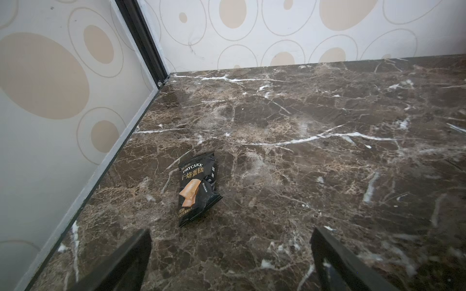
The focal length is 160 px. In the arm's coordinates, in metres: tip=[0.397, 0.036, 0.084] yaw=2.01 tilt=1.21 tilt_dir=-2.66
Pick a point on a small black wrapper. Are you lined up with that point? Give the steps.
Small black wrapper: at (198, 197)
Spot straight below the gripper: (240, 261)
Gap right in the picture ≈ -0.041 m
Gap up in the picture ≈ 0.050 m
Picture right, in the arm's axes = (cos(yaw), sin(yaw)) = (cos(2.01), sin(2.01)) = (-0.425, 0.905)
Picture up, in the arm's axes = (-sin(yaw), cos(yaw)) = (-0.905, -0.425)
Move = gap right × picture right + gap up × picture up = -0.041 × (-0.425, 0.905) + 0.050 × (-0.905, -0.425) = (-0.028, -0.058) m
Target = tip + move = (0.397, 0.036) + (-0.028, -0.058) = (0.369, -0.022) m
Distance to move = √((-0.028)² + (-0.058)²) = 0.064 m
Lined up (within 0.02 m)? 0.064 ≥ 0.02, so no
